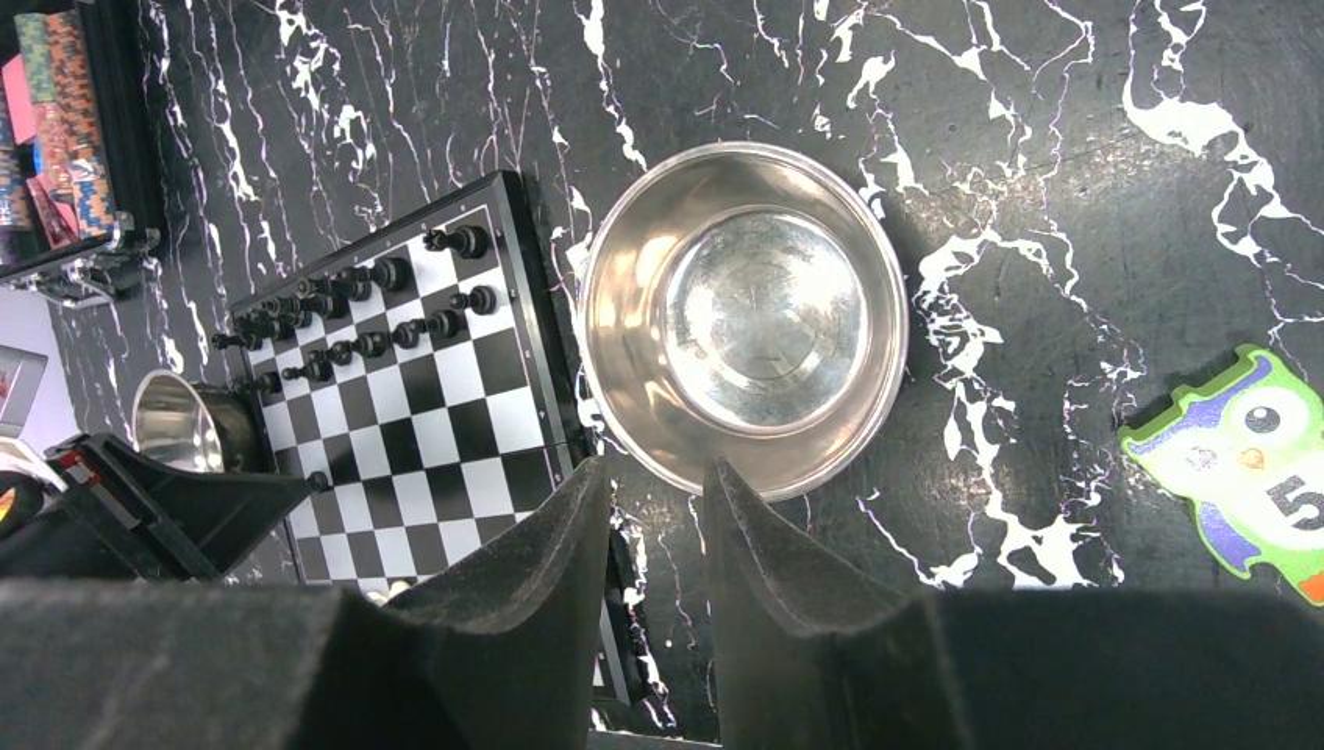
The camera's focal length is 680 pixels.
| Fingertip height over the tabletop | 6.1 inches |
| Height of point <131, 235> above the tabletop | 1.1 inches |
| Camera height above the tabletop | 10.9 inches |
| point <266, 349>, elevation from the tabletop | 0.7 inches |
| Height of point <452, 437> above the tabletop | 0.7 inches |
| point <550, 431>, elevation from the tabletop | 0.6 inches |
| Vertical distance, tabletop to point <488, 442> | 0.6 inches |
